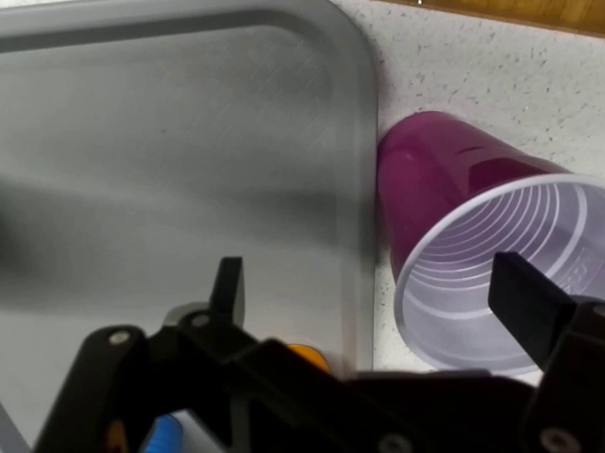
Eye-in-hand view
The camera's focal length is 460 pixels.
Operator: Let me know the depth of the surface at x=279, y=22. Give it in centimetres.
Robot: Around 22.0 cm.
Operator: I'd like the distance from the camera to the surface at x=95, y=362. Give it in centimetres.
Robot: Around 9.6 cm.
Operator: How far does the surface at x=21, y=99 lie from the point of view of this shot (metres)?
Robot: Around 0.228 m.
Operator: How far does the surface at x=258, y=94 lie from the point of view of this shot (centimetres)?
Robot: Around 23.8 cm.
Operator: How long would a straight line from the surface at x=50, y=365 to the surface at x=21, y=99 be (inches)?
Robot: Around 7.9 in.
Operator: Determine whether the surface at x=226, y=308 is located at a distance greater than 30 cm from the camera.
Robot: No.
